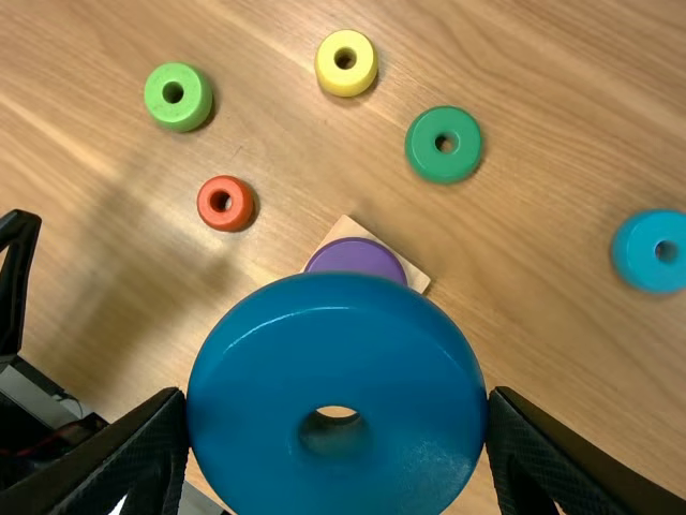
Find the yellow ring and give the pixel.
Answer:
[345, 82]

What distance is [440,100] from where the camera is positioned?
32.9 cm

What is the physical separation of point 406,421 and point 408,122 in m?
0.288

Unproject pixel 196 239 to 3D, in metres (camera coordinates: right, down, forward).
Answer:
(-0.116, -0.016, 0.346)

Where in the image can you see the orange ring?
[227, 222]

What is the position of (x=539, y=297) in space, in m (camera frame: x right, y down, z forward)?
(0.160, 0.030, 0.326)

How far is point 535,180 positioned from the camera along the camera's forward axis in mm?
325

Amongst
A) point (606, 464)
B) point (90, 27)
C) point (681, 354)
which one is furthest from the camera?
point (90, 27)

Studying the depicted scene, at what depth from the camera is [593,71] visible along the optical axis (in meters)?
0.319

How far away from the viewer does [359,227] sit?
1.035ft

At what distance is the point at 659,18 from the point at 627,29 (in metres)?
0.023

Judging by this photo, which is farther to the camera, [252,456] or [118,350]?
[118,350]

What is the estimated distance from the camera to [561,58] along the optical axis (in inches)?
12.64

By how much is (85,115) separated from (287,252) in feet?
0.694

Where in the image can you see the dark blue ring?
(333, 323)

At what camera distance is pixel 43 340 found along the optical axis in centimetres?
35.7

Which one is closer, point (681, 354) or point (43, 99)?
point (681, 354)

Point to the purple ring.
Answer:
(359,256)

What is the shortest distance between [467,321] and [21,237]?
0.301m

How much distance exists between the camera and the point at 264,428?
8.6 cm

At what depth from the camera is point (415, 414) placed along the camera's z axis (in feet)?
0.278
